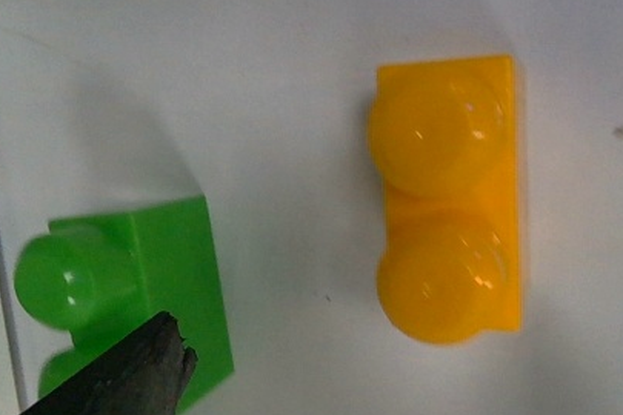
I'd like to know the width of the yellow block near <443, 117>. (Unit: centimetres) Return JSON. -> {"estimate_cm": 3.0}
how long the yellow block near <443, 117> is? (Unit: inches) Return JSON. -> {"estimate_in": 2.4}
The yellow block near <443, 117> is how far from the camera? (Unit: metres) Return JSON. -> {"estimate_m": 0.128}
